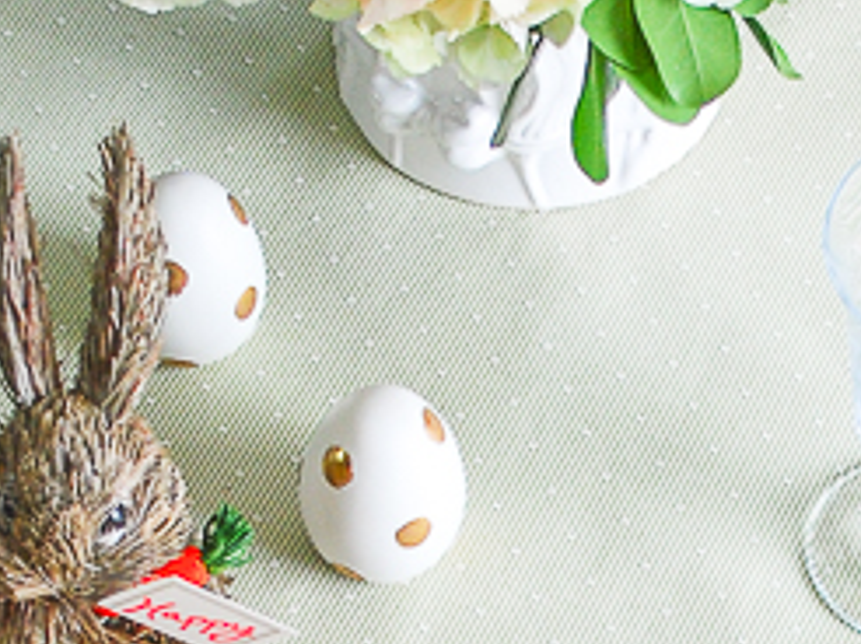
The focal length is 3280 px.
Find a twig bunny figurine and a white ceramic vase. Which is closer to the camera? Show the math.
Twig bunny figurine: pixel (64, 509), depth ~ 79.9 cm
White ceramic vase: pixel (533, 131), depth ~ 94.2 cm
Compare the depths: 79.9 < 94.2
Closer to the camera: twig bunny figurine
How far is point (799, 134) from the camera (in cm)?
100.2
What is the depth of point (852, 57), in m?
1.017
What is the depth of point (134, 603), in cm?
80.4
